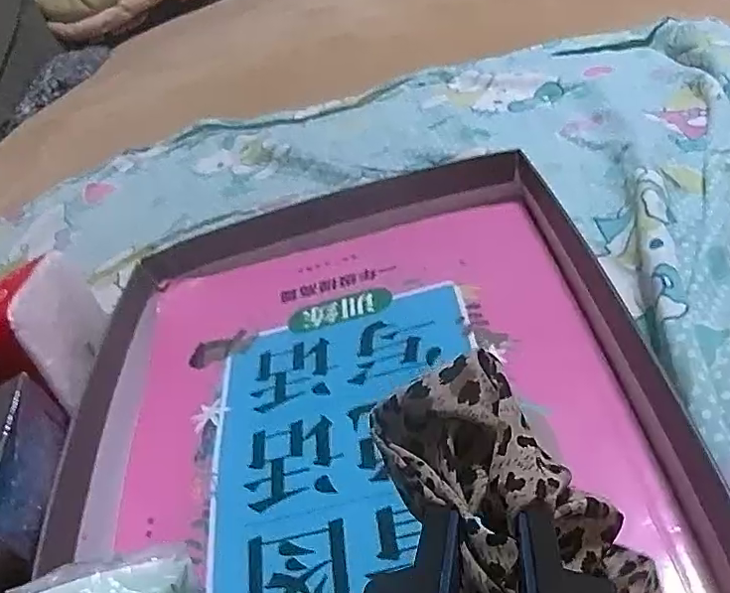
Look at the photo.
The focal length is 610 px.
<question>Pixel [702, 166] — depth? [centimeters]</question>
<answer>29.2 centimeters</answer>
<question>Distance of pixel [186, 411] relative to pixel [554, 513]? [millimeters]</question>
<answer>199 millimeters</answer>
